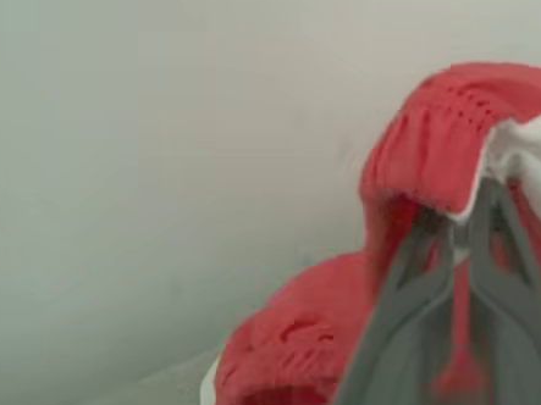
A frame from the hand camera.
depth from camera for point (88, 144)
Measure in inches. It's roughly 13 inches from the lens.
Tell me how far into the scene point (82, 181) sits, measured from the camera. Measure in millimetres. Point (82, 181) sits about 347 millimetres away.
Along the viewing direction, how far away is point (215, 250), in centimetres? That's 40 centimetres.
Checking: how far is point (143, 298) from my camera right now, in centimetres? 40 centimetres from the camera.
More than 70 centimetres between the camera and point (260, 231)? No
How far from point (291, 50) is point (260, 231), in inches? Somewhere around 5 inches.
